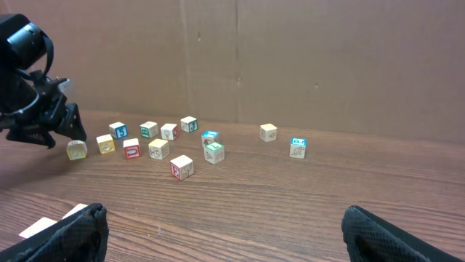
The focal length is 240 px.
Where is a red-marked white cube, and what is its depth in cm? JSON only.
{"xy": [131, 146], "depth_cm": 48.5}
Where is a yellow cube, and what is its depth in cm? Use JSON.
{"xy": [76, 148], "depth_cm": 49.0}
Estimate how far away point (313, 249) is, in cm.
28.9
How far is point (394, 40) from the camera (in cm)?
47.3
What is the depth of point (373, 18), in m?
0.468
